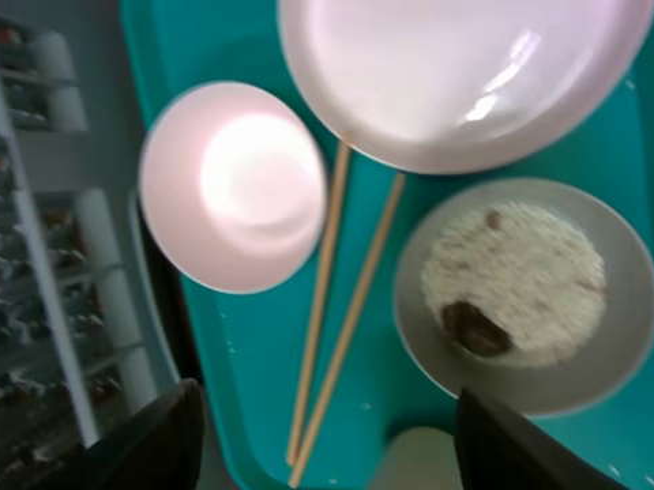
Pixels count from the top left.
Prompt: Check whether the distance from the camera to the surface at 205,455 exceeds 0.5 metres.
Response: No

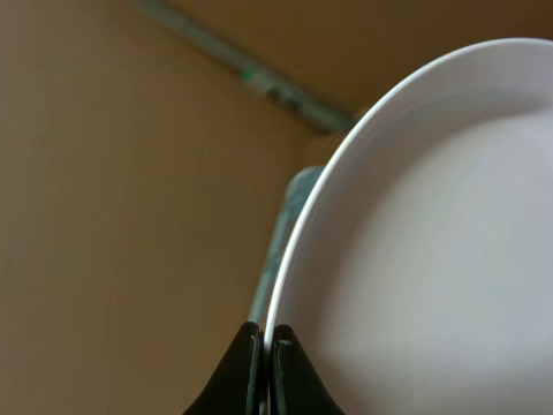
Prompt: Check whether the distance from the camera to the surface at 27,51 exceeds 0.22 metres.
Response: Yes

